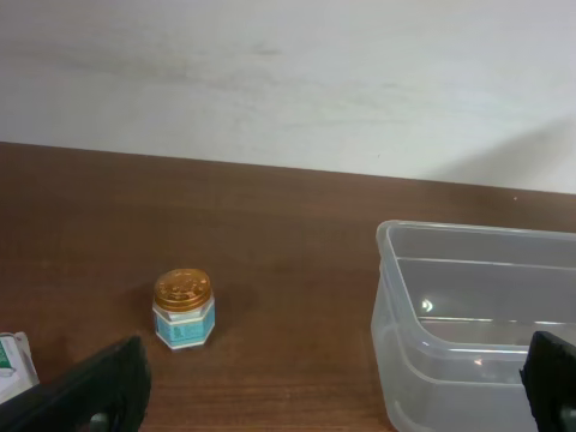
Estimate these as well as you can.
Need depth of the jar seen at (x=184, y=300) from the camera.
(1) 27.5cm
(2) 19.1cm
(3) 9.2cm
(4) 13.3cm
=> 1
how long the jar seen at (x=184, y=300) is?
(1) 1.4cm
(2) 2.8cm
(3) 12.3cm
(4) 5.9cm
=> 4
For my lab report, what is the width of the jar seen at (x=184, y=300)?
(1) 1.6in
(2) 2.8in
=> 1
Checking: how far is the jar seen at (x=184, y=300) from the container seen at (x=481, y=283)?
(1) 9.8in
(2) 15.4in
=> 1
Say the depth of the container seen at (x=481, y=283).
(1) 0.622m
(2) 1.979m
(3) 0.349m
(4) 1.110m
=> 3
